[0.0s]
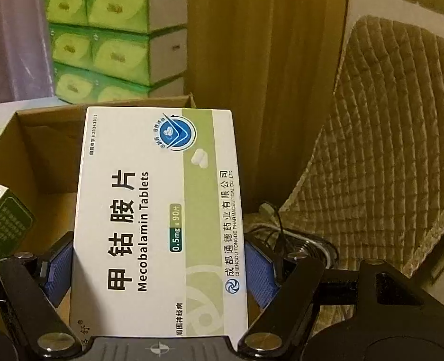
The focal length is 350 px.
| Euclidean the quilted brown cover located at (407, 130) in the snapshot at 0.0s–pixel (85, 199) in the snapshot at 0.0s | 586 millimetres |
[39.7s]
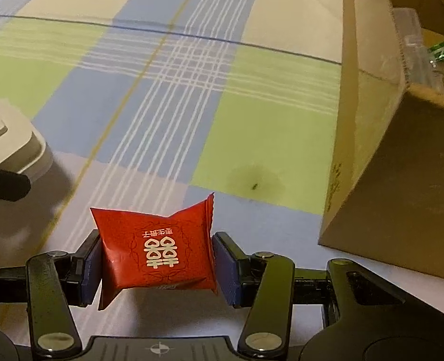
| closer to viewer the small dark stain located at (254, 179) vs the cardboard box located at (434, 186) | the cardboard box |
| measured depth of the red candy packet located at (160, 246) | 132 millimetres |
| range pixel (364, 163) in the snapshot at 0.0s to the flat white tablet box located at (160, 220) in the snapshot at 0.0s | 638 millimetres |
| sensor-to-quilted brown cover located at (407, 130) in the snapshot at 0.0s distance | 563 millimetres |
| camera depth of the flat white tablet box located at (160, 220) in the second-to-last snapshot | 130 millimetres |
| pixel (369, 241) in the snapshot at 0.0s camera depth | 663 millimetres |
